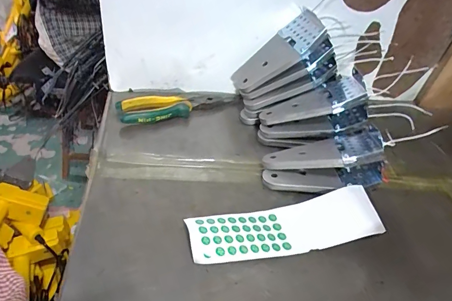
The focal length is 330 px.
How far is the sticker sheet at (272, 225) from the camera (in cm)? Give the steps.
Edges: (191, 247), (376, 210)
True size parallel to the image plane: about 21.1 cm
Apparent size = sqrt((376 - 191)^2 + (247 - 210)^2) = 189 px
Distance from the camera = focal length * true size / apparent size = 330 * 21.1 / 189 = 36.8 cm
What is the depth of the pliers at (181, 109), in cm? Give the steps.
Edges: (116, 113), (233, 99)
True size parallel to the image plane: about 18.8 cm
Apparent size = sqrt((233 - 116)^2 + (113 - 99)^2) = 118 px
Distance from the camera = focal length * true size / apparent size = 330 * 18.8 / 118 = 52.6 cm
